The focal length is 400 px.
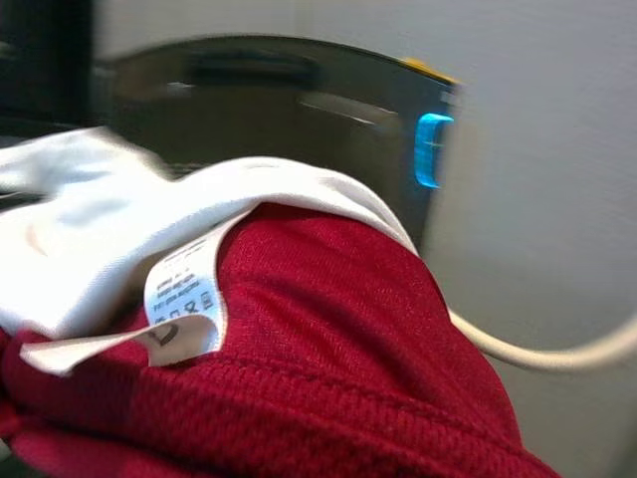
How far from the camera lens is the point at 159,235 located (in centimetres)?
8.7

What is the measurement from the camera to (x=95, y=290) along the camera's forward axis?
0.079 m

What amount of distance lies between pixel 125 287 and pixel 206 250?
2.0 centimetres

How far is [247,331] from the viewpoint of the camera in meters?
0.063

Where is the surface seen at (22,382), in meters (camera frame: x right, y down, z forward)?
(-0.051, 0.026, 0.068)

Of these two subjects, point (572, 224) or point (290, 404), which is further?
point (572, 224)

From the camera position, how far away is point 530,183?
0.466 m

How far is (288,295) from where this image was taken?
0.071 m

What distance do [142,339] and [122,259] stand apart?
28 millimetres

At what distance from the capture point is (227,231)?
0.084m

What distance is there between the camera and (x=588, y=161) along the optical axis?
443mm

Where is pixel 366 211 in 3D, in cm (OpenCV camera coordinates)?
(1.2, -0.5, 9.7)

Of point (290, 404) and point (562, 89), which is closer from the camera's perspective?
point (290, 404)

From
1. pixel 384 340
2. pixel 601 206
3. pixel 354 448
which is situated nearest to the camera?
pixel 354 448

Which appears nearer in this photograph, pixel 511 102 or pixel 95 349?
pixel 95 349

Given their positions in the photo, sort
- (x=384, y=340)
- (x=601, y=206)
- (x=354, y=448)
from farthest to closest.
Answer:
(x=601, y=206) > (x=384, y=340) > (x=354, y=448)

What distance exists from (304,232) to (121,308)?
40 millimetres

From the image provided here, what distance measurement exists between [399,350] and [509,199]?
0.466 meters

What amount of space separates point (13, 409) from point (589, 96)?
1.775 feet

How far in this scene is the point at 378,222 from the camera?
0.098m

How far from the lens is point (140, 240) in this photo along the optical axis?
0.086 m

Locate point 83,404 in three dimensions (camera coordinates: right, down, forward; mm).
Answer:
(-36, 27, 62)
